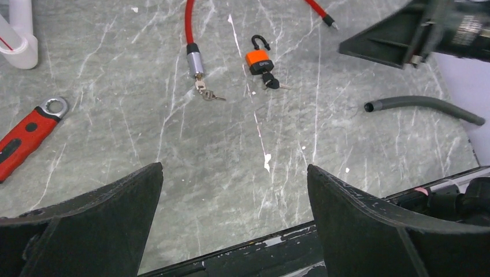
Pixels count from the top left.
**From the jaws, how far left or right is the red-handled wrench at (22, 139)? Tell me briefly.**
That's 11.3 inches to the left.

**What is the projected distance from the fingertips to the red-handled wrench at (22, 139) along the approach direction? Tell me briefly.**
Something like 4.8 inches.

